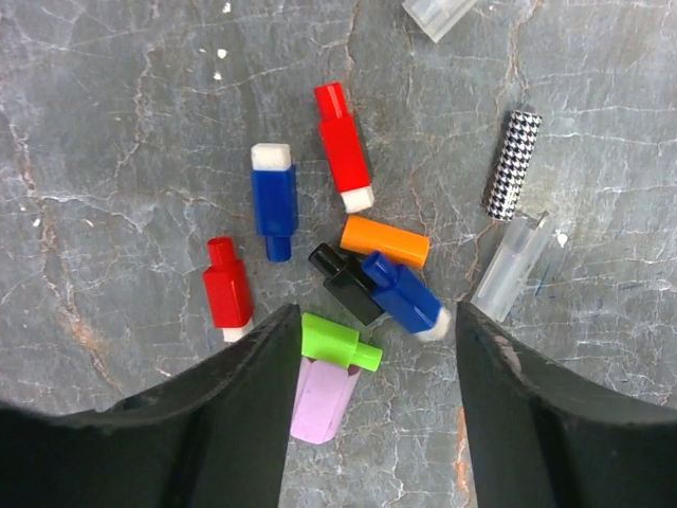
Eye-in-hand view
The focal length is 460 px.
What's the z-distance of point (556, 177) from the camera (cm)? Roughly 15 centimetres
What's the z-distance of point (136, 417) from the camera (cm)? Roughly 7 centimetres
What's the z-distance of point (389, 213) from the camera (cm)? Roughly 16 centimetres
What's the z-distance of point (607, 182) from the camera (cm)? Roughly 15 centimetres
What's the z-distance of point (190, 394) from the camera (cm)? Roughly 8 centimetres
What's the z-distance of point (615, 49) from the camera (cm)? Roughly 13 centimetres
